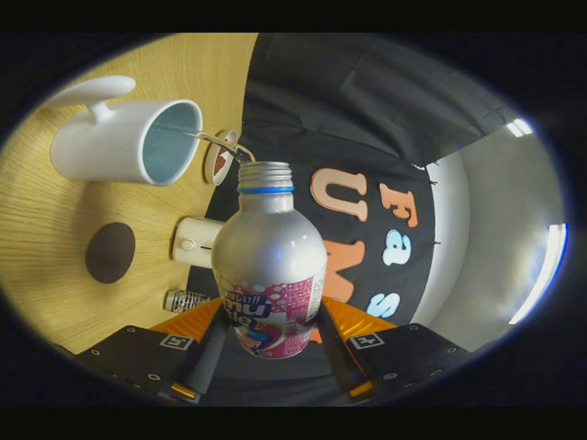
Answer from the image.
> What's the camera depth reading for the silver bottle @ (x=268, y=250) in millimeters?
91mm
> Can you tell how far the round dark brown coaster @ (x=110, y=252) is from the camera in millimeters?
169mm
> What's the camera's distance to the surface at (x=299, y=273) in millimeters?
95mm
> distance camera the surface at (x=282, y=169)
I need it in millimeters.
99mm
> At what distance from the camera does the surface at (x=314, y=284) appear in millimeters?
104mm
